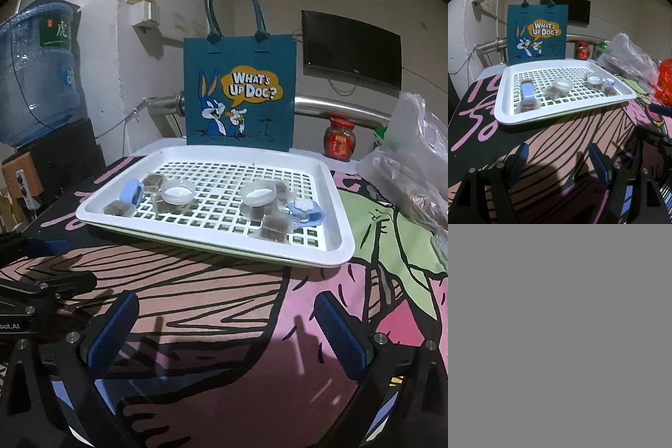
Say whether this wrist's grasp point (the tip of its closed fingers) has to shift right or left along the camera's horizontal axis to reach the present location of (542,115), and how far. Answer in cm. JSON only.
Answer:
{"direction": "left", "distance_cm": 2.2}

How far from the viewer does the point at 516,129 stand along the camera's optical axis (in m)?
0.164

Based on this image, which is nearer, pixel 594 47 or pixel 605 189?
pixel 605 189

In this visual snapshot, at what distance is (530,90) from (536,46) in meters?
0.321

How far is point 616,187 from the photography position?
4.8 cm

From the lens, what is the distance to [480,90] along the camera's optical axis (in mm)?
250

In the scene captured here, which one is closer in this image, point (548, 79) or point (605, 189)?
point (605, 189)

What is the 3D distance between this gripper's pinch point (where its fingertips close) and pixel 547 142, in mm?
28

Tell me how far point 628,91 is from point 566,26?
372 millimetres

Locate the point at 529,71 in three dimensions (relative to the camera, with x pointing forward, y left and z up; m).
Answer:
(0.315, 0.098, 0.130)

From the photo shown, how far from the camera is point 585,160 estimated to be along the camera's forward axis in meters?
0.133

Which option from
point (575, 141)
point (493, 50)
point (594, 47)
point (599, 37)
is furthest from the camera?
point (599, 37)

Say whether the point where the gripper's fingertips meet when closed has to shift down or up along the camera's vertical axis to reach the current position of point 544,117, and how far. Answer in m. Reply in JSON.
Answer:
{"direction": "up", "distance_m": 0.033}

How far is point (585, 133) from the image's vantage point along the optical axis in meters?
0.167

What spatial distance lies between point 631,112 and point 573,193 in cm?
22.1

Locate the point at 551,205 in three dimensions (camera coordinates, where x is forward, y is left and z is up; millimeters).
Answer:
(85, 10, -106)

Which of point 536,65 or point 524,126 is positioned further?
point 536,65

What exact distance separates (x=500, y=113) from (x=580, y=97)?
0.157 m

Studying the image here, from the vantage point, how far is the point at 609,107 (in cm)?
22.3

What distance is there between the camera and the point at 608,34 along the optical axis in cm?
145.0

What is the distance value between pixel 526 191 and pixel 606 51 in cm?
59.8

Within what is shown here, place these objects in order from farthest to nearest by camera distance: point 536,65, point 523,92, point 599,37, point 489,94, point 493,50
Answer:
point 599,37 → point 493,50 → point 536,65 → point 489,94 → point 523,92

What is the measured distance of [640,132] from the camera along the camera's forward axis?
104mm

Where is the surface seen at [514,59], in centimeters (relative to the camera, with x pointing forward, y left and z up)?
(38.3, 19.3, 22.3)

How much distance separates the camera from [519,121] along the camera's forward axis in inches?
5.17

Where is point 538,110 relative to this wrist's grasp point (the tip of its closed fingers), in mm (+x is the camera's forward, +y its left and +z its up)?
(16, 28, 42)

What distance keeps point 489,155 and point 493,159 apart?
0.010 metres
